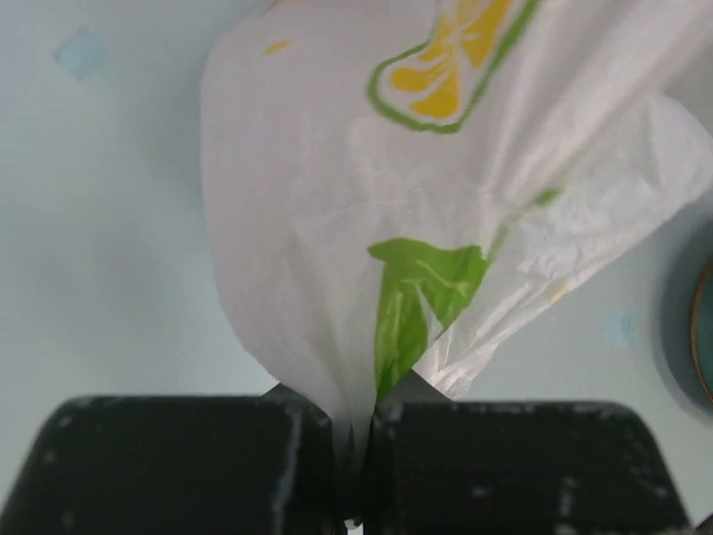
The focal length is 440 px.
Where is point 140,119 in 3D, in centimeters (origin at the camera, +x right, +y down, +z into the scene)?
(-16.3, -11.2, 32.1)

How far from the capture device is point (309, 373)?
0.303 ft

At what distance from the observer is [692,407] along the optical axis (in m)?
0.40

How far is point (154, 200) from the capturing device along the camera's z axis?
0.32m

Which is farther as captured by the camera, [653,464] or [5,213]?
[5,213]

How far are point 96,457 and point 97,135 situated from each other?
0.35 meters

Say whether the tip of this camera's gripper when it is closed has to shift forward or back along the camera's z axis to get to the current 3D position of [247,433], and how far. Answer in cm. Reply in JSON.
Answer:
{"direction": "back", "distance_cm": 11.6}

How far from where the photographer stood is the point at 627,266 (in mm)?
385

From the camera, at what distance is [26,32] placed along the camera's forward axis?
0.31 meters

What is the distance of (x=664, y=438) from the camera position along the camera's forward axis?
1.305 feet

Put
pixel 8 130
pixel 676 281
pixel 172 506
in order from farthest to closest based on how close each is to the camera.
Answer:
pixel 676 281, pixel 8 130, pixel 172 506

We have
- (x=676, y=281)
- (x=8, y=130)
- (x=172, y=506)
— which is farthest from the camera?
(x=676, y=281)

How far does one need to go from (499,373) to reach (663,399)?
165 mm

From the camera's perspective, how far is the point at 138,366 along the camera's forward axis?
325 mm

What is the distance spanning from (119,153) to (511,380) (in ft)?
1.18

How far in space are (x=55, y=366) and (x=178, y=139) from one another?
190 millimetres

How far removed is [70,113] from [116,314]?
0.494 feet

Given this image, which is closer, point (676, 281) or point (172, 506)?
point (172, 506)

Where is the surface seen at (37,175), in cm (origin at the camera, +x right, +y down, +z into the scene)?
(-23.3, -6.9, 31.1)

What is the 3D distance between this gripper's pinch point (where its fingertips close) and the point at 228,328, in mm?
211

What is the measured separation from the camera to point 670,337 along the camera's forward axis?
394mm

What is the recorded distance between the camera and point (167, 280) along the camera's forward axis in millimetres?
326

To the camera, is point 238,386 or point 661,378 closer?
point 238,386

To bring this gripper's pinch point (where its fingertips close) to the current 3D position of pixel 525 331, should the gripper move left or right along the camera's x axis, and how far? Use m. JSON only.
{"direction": "right", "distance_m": 0.144}

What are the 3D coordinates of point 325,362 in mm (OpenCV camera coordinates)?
(-8, 21, 99)

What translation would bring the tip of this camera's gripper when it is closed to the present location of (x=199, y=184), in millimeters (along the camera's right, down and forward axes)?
(-120, -83, 179)

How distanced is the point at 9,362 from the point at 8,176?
0.13 metres
